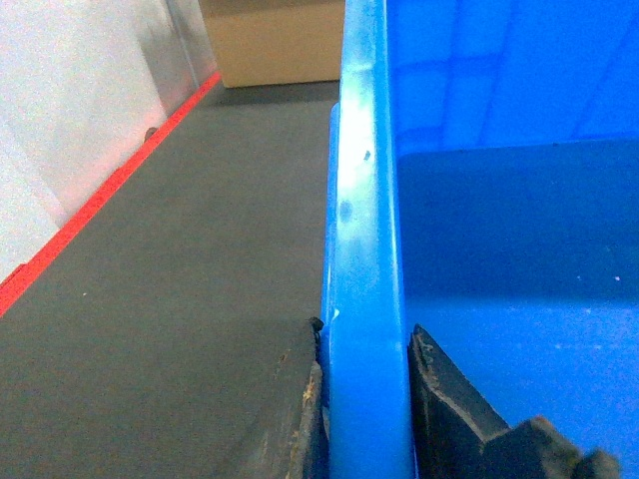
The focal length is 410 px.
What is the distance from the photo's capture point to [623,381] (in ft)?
0.704

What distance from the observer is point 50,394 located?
0.388m

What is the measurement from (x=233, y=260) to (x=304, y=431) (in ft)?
1.507

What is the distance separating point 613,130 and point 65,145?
759mm

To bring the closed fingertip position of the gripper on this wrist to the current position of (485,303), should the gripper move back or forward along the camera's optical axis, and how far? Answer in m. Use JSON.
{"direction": "forward", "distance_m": 0.149}

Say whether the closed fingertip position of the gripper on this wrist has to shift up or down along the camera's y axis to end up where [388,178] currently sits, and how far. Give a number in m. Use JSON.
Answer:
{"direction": "up", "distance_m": 0.042}

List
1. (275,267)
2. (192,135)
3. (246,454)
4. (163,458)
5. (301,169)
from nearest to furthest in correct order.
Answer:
(246,454)
(163,458)
(275,267)
(301,169)
(192,135)

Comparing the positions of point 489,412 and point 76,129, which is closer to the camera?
point 489,412

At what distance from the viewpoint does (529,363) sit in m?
0.227

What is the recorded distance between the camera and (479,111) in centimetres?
26.9

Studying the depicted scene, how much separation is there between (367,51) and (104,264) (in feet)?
1.694

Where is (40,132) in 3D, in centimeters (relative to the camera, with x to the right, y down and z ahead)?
(-45.1, -18.3, 62.5)

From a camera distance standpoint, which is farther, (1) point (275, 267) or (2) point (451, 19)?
(1) point (275, 267)

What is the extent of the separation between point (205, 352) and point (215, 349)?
0.010 meters

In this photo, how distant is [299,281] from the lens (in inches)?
18.25

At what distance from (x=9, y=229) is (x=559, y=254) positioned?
690 mm

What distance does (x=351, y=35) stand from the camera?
14.5 cm

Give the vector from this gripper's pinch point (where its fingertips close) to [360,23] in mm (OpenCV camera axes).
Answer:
(3, -106, 48)

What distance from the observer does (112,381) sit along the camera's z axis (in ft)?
1.280

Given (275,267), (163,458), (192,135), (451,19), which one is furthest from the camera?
(192,135)

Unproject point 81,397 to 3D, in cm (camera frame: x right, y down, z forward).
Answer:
(-23.6, 14.1, 38.1)

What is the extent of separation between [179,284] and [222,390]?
169 millimetres

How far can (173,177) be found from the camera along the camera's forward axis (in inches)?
27.95

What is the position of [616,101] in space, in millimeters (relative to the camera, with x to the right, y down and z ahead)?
(187, -97, 261)

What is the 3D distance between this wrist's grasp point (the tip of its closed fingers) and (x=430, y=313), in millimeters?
158

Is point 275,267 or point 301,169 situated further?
point 301,169

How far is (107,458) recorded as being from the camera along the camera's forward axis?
0.333m
